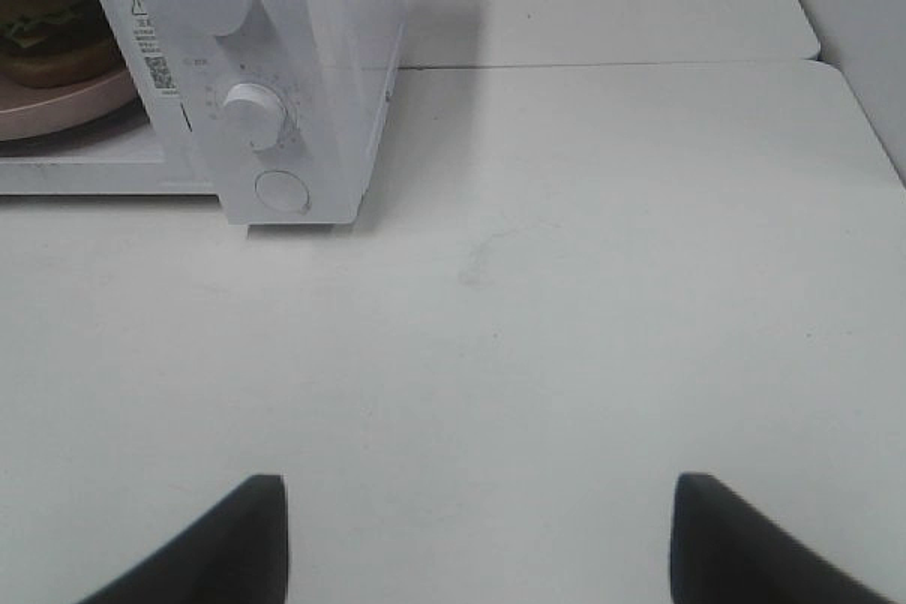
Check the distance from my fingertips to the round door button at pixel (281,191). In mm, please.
434 mm.
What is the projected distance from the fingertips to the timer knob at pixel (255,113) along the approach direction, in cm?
36.9 cm.
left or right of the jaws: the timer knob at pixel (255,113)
Left.
